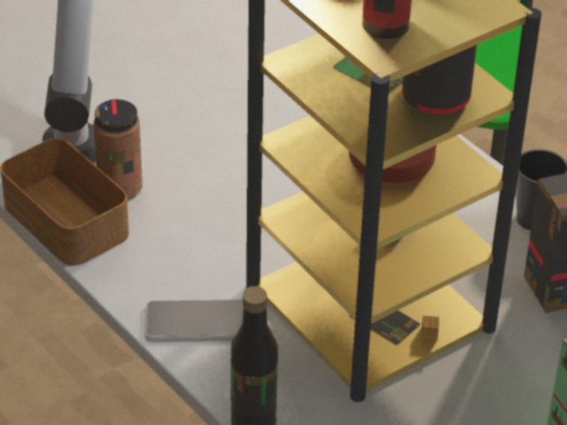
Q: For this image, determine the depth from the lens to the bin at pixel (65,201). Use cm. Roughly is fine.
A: 263
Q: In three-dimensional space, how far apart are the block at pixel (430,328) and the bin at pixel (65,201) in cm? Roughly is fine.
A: 59
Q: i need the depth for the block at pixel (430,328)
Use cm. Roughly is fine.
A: 240
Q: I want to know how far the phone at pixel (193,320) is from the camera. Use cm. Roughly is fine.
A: 244
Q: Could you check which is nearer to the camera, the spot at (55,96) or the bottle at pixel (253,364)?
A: bottle at pixel (253,364)
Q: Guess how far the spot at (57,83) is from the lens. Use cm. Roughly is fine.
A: 260
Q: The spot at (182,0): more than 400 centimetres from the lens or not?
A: No
